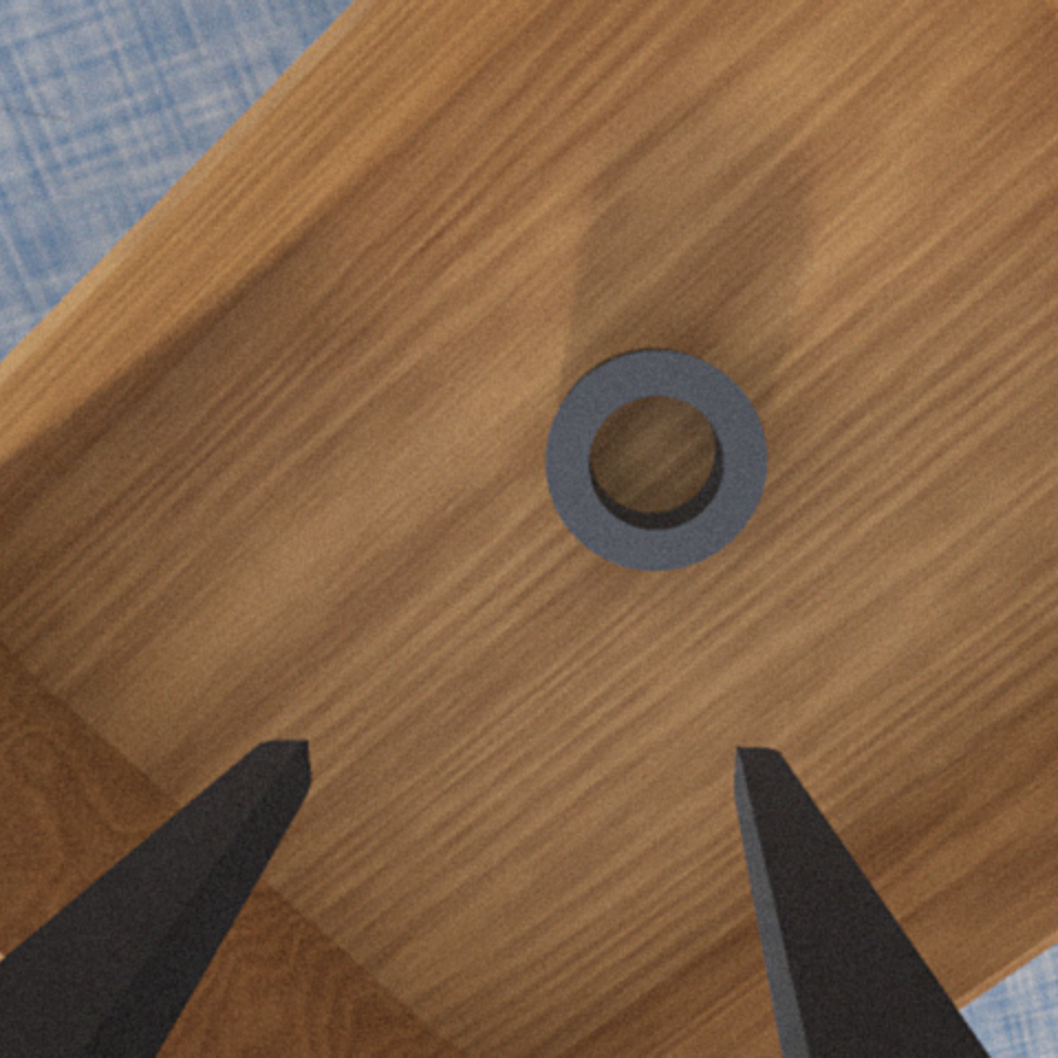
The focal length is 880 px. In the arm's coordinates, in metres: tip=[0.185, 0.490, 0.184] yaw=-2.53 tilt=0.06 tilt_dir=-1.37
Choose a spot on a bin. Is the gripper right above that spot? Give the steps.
Bin: at (549, 724)
Spot straight below the gripper: (571, 502)
Offset right in the picture ≈ -0.006 m
Offset up in the picture ≈ -0.066 m
Picture right, in the arm's axes = (cos(yaw), sin(yaw)) = (cos(-2.53), sin(-2.53)) = (-0.819, -0.574)
Picture up, in the arm's axes = (-sin(yaw), cos(yaw)) = (0.574, -0.819)
Move = offset right × picture right + offset up × picture up = -0.006 × (-0.819, -0.574) + (-0.066) × (0.574, -0.819) = (-0.033, 0.057) m
New position = tip + move = (0.185, 0.490) + (-0.033, 0.057) = (0.152, 0.547) m
Distance to move = √((-0.033)² + 0.057²) = 0.066 m
Lined up (within 0.02 m)? 0.066 ≥ 0.02, so no
